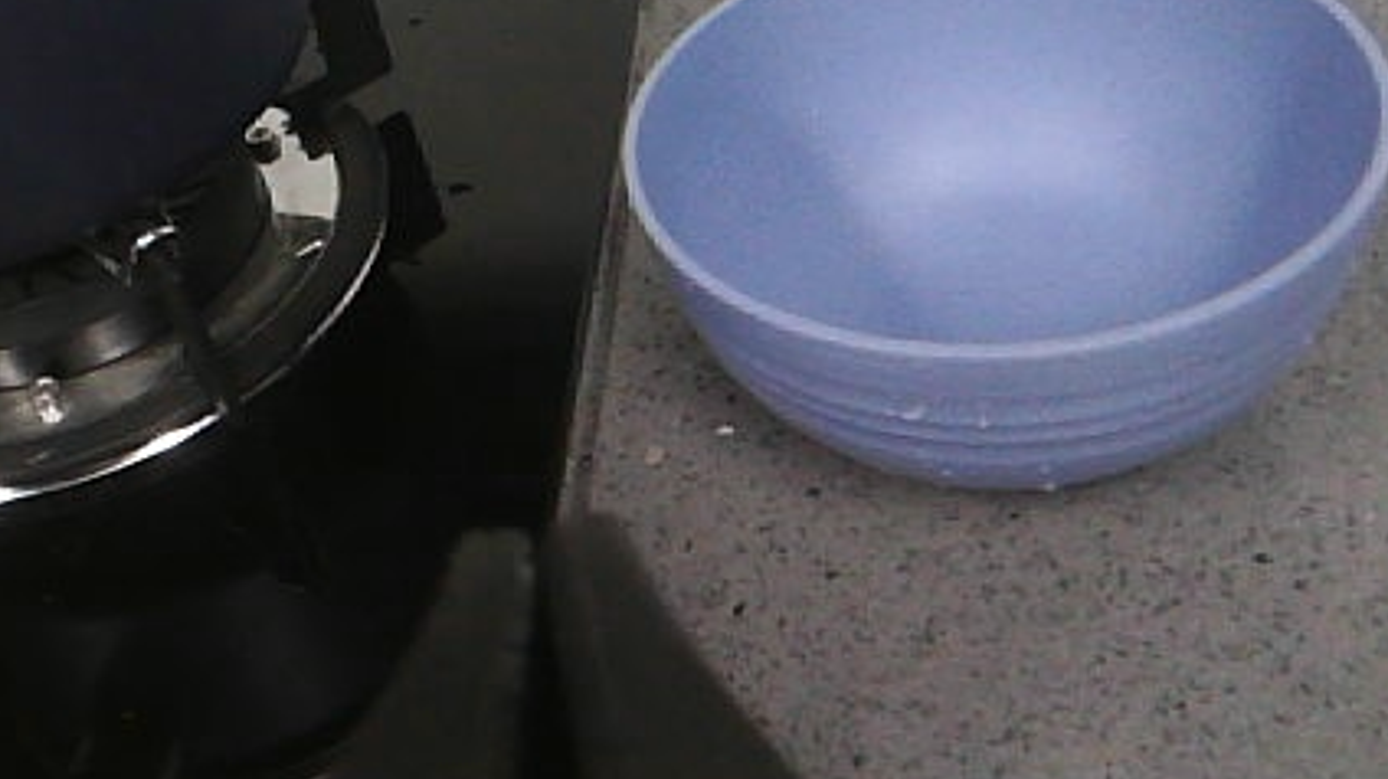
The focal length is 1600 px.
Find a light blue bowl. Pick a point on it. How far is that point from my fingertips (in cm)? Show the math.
Where the fingertips would meet: pixel (561, 639), depth ≈ 11.7 cm
Light blue bowl: pixel (1009, 198), depth ≈ 39.5 cm
Forward = object depth − fingertip depth = 39.5 − 11.7 = 27.8 cm
Right of the fingertips ≈ 11.2 cm
Down from the fingertips ≈ -3.3 cm
Straight-line distance = √(forward² + right² + down²) = √(27.8² + 11.2² + (-3.3)²) = 30.2 cm
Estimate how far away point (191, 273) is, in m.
0.41
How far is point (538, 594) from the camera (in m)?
0.10
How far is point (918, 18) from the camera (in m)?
0.40
